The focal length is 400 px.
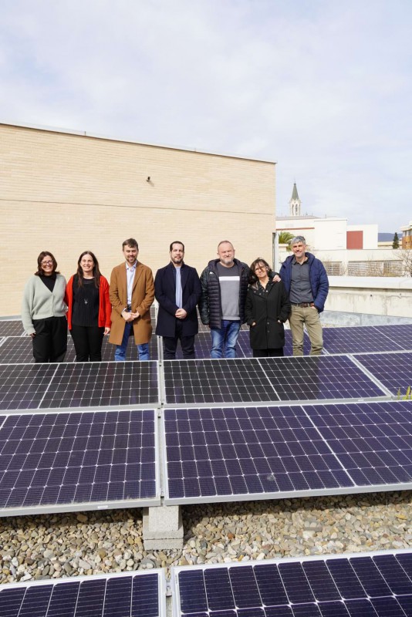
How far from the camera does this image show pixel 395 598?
230 centimetres

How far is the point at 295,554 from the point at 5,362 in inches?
199

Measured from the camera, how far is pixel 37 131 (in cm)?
1406

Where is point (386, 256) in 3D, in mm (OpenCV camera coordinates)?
(19234, -5560, 43031)

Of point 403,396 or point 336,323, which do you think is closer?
point 403,396

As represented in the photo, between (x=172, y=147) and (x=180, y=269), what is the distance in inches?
486

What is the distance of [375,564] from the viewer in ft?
8.25

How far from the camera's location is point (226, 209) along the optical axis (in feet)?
59.4

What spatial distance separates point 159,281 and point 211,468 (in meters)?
3.06

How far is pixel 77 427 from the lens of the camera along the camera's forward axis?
12.5ft

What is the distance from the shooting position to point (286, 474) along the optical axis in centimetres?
335

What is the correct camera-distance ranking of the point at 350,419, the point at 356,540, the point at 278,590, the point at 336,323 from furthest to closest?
the point at 336,323 > the point at 350,419 > the point at 356,540 > the point at 278,590

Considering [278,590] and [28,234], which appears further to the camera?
[28,234]

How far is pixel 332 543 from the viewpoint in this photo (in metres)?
3.40

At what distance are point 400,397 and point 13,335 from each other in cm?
686

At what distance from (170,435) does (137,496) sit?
70cm

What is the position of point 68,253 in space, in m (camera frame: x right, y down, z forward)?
(-5.13, -2.06, 15.02)

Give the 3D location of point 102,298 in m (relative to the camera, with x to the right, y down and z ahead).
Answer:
(-1.44, -0.13, 5.60)

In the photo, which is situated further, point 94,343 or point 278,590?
point 94,343

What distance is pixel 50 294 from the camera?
5.52 metres

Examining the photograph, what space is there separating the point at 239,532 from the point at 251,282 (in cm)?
326

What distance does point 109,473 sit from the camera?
3289 millimetres

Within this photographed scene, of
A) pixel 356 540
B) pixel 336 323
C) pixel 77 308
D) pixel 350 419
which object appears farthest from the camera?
pixel 336 323
